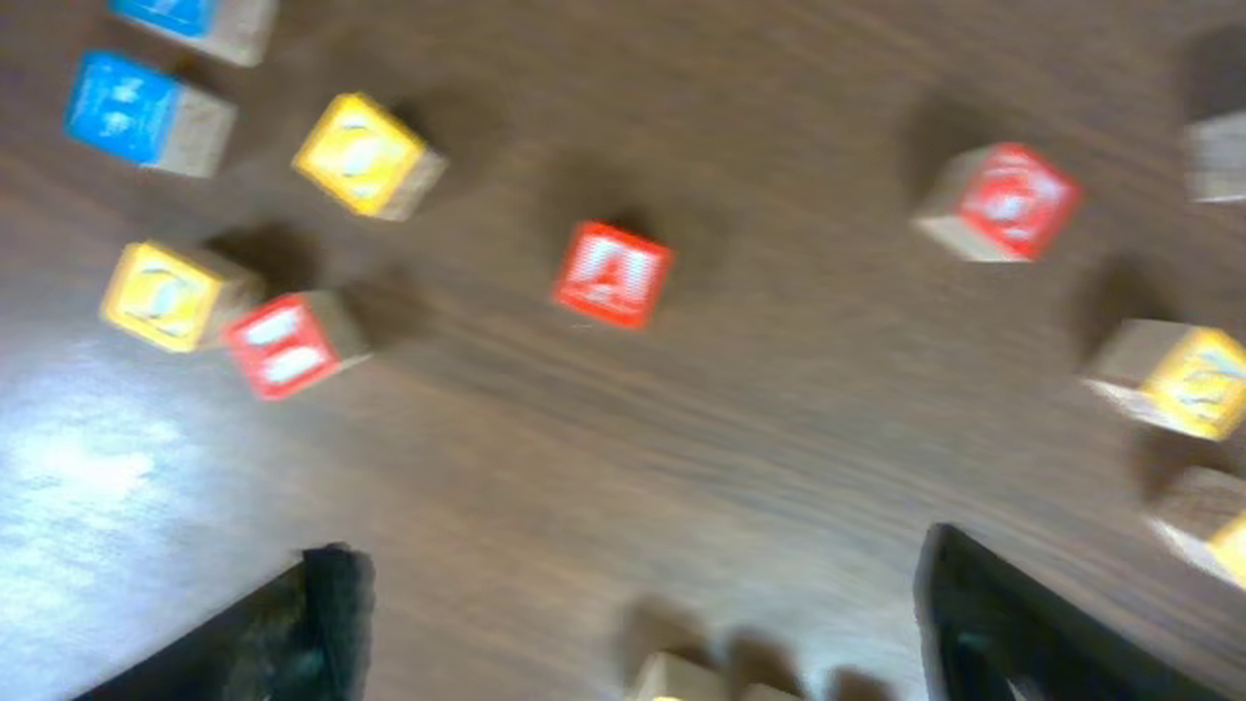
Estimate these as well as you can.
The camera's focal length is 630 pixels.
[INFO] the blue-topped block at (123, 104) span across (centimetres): 3.4
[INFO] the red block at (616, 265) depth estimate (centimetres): 22.0
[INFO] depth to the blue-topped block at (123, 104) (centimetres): 21.2
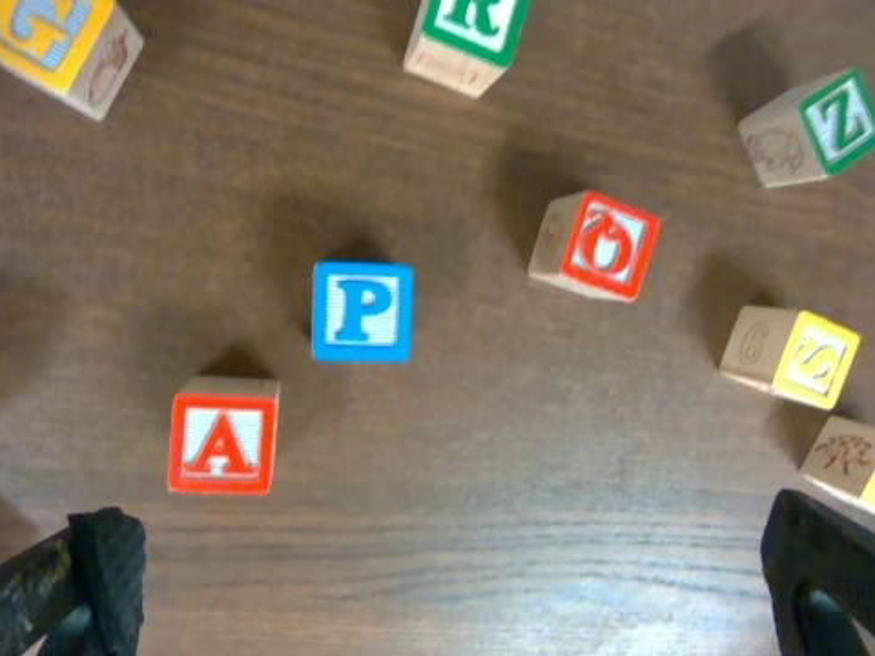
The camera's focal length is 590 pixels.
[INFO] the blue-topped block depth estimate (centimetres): 18.5
